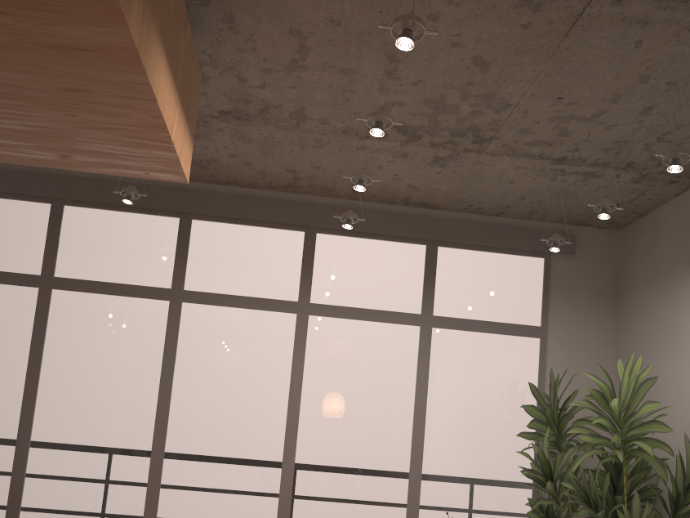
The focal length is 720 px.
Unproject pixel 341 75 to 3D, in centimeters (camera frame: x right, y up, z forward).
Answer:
(-2, 100, 410)

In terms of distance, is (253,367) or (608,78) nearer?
(608,78)

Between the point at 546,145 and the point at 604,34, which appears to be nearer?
the point at 604,34

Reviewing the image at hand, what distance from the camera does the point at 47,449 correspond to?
5433 mm

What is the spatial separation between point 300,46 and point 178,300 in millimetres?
2634

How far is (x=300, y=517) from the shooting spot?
5464mm

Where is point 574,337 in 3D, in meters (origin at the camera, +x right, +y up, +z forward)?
(1.93, -0.65, 6.00)

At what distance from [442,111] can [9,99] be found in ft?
7.96

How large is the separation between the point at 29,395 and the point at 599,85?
455 centimetres

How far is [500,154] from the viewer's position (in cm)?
493

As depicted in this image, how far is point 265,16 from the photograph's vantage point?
11.9ft

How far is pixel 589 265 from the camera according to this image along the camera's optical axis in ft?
20.2

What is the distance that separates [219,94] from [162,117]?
5.22ft

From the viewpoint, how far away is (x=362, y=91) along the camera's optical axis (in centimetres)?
425

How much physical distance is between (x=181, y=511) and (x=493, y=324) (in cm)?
292

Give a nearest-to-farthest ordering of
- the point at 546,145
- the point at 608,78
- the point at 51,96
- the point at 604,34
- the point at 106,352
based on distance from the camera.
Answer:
1. the point at 51,96
2. the point at 604,34
3. the point at 608,78
4. the point at 546,145
5. the point at 106,352

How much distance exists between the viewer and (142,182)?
600 centimetres

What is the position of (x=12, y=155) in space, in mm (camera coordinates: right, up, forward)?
(-1577, 484, 3510)

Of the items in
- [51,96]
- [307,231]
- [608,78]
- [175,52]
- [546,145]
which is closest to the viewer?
[51,96]

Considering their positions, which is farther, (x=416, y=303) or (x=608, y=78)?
(x=416, y=303)

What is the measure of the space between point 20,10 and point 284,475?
4.10m

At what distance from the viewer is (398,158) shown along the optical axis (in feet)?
17.0

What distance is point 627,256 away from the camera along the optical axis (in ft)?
19.8
